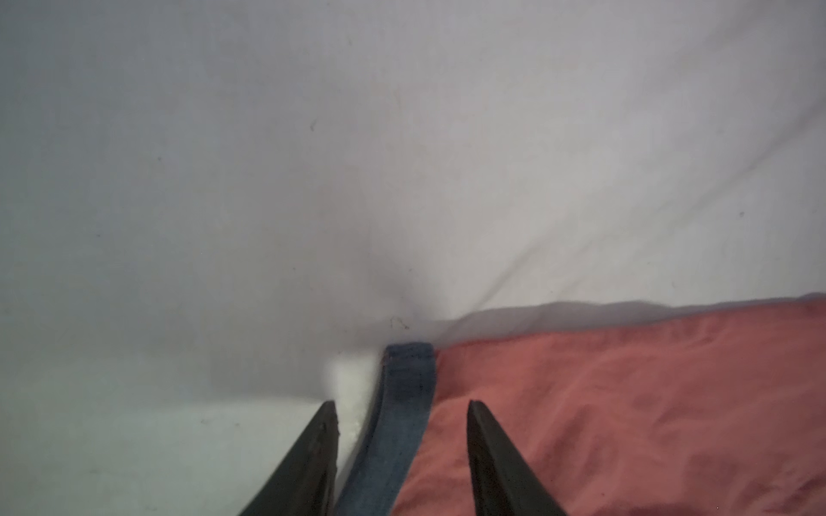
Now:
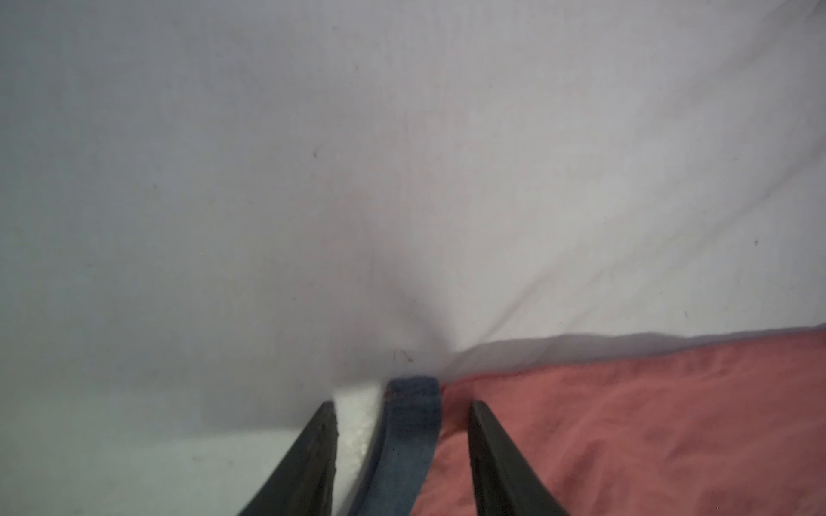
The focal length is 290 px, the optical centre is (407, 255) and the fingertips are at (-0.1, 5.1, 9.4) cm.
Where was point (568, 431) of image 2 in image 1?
[559, 395]
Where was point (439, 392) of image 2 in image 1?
[434, 355]
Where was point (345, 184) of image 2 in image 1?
[339, 159]
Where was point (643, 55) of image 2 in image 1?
[631, 32]
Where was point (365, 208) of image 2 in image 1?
[359, 182]
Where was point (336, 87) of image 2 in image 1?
[330, 65]
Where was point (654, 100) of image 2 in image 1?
[642, 76]
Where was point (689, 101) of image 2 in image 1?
[676, 77]
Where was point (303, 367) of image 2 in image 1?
[303, 335]
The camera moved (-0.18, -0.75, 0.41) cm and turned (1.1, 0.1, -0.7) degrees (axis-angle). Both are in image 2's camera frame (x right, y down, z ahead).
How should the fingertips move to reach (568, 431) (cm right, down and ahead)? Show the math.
In image 1: (559, 395)
Lens distortion: small
With the camera's turn undone = (559, 395) rotated by (-1.1, -0.1, 0.7) degrees = (558, 404)
Shift in y = 404 - 431 = -27 px
Pixels from centre = 404 - 255 = 149 px
Depth = (focal length × move down - pixels from centre × move ahead) / shift = (290 × (-0.75) - 149 × 0.41) / (-27) = (-217.5 - 61.09) / (-27) = -278.59 / (-27) = 10.3 cm
Right of the camera ≈ 5.8 cm
Down from the camera ≈ 5.9 cm
Offset = (right, down, depth) - fingertips = (5.8, 5.9, 10.3) - (-0.1, 5.1, 9.4) = (5.9, 0.8, 0.9) cm
Between the fingers? no
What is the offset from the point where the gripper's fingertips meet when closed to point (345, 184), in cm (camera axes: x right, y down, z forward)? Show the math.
In image 1: (339, 159)
Lens distortion: small
With the camera's turn undone = (339, 159) rotated by (-1.1, -0.1, 0.7) degrees = (340, 164)
Shift in y = 164 - 184 = -20 px
Pixels from centre = 164 - 255 = -91 px
Depth = (focal length × move down - pixels from centre × move ahead) / shift = (290 × (-0.75) - (-91) × 0.41) / (-20) = (-217.5 - (-37.31)) / (-20) = -180.19 / (-20) = 9.0 cm
Right of the camera = (x - centre x) × depth / focal length = (345 - 407) × 9.0 / 290 = -1.9 cm
Down from the camera = (y - centre y) × depth / focal length = (184 - 255) × 9.0 / 290 = -2.2 cm
Offset = (right, down, depth) - fingertips = (-1.9, -2.2, 9.0) - (-0.1, 5.1, 9.4) = (-1.8, -7.3, -0.4) cm
Between the fingers? no
